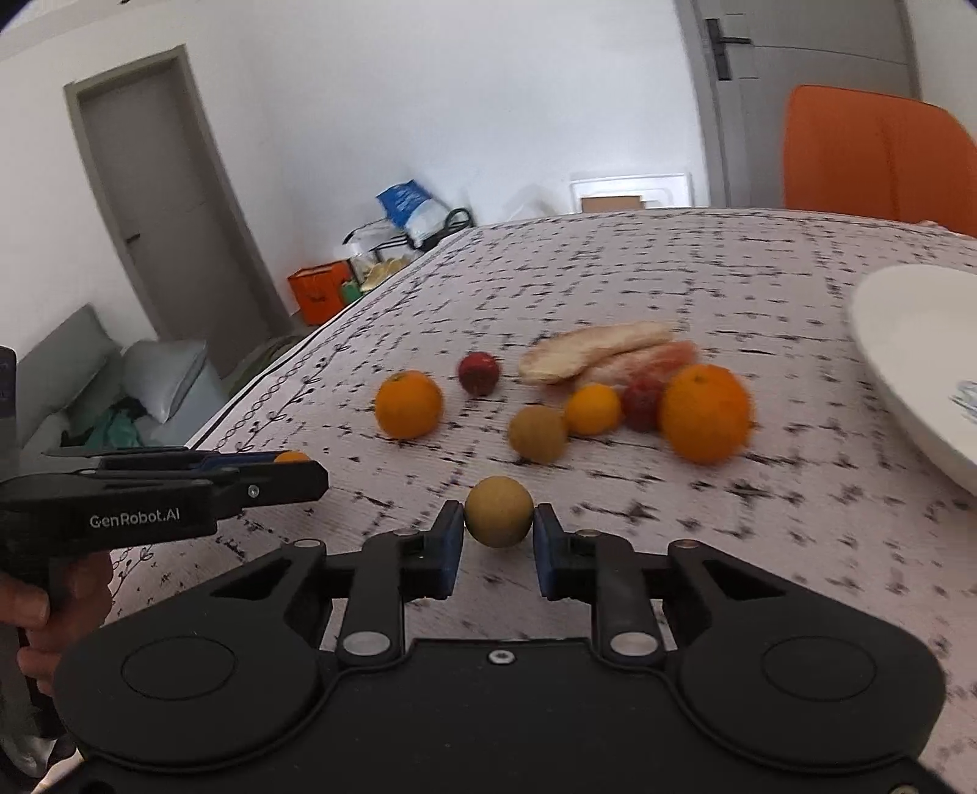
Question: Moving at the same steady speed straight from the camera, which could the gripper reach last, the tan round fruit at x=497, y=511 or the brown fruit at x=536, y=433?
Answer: the brown fruit

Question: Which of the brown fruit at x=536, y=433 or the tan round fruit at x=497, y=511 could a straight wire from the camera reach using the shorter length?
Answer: the tan round fruit

